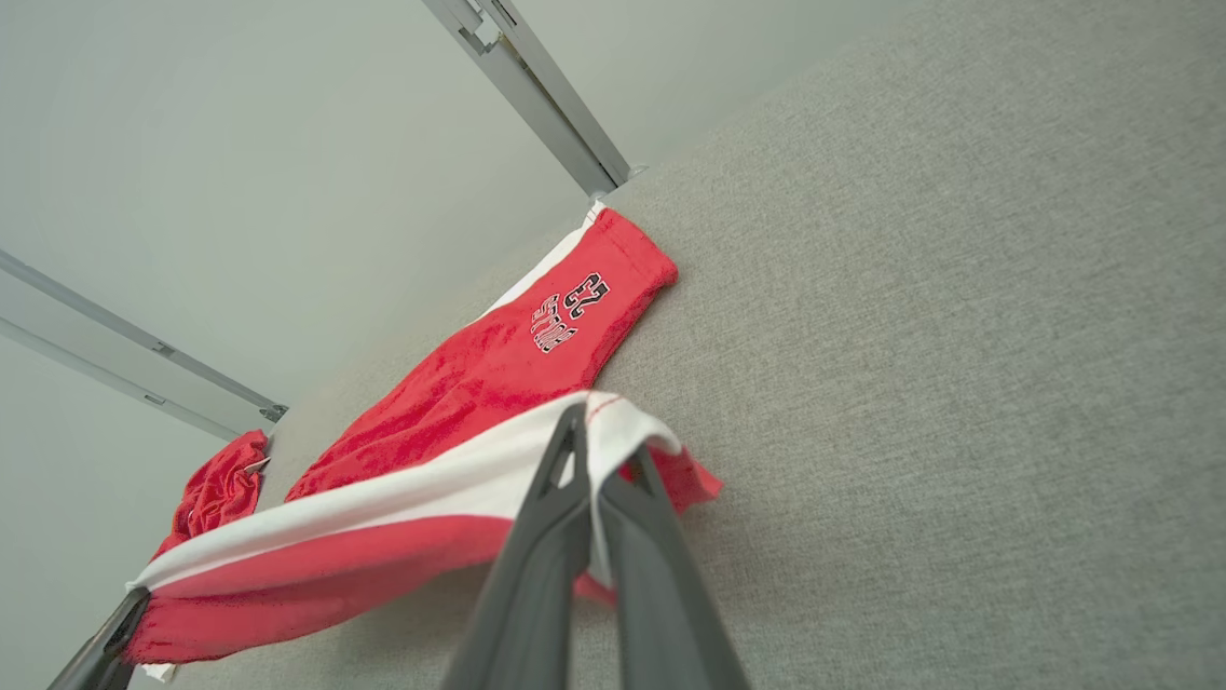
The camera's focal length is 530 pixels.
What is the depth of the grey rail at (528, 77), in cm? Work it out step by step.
Physical span ≈ 7.9 cm
Edges: (504, 98), (553, 57)
Apparent span = sqrt((553 - 504)^2 + (98 - 57)^2) = 64 px
Distance = focal length * physical span / apparent span = 530 * 7.9 / 64 = 65.4 cm
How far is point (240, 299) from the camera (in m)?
1.030
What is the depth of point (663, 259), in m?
0.316
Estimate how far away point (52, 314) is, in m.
1.041
